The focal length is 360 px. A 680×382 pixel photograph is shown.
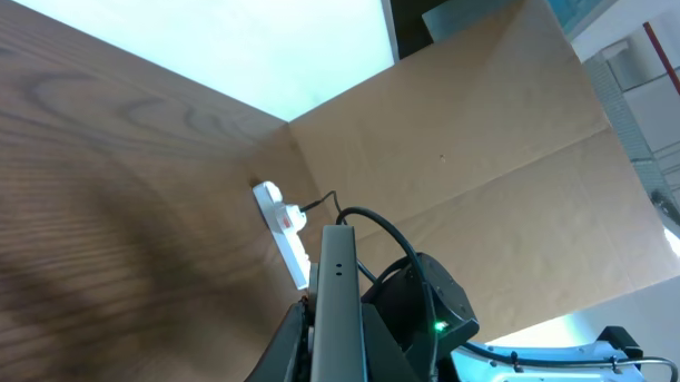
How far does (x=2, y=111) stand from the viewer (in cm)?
29.3

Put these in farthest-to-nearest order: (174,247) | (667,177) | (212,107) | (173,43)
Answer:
(667,177), (212,107), (173,43), (174,247)

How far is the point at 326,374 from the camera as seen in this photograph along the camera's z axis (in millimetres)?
67

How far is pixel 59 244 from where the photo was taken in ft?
0.941

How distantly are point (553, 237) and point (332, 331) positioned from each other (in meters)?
1.028

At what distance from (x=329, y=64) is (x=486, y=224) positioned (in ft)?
1.915

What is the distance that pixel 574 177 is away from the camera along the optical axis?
916 millimetres

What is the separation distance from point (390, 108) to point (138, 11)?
702mm

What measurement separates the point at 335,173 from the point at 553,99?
609mm

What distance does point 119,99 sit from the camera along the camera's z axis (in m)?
0.434

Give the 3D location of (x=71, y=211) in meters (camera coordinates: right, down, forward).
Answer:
(-0.230, 0.017, 0.310)

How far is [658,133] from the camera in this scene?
2.660 metres

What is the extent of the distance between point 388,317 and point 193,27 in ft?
1.561

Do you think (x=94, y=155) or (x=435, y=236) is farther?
(x=435, y=236)

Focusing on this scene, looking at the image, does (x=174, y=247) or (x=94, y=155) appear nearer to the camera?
(x=94, y=155)

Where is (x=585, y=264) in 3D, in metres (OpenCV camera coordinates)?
(0.635, 0.190, 0.917)

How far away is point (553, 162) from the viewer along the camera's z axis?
92.7 centimetres

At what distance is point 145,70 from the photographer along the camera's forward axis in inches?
20.24

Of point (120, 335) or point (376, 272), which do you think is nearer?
point (120, 335)

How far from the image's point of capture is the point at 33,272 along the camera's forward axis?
0.854 feet

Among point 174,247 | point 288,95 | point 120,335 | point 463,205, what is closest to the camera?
point 120,335

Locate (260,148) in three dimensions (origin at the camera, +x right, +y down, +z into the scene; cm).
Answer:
(-17.5, -9.4, 80.5)

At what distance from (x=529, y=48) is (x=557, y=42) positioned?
2.59 inches
